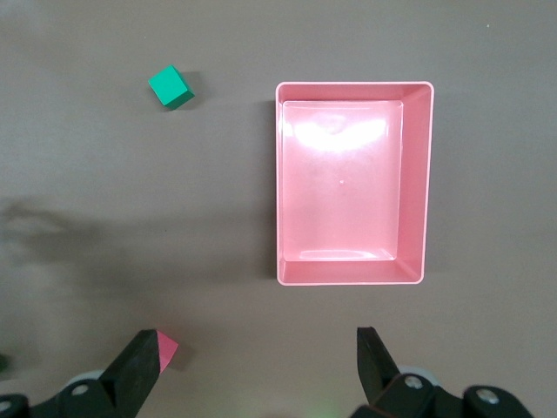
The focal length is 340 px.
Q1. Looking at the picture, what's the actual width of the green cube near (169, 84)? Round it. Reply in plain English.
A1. The real-world width of the green cube near (169, 84) is close to 5 cm.

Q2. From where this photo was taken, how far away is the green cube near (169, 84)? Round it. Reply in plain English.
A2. The distance between the camera and the green cube near (169, 84) comes out to 55 cm.

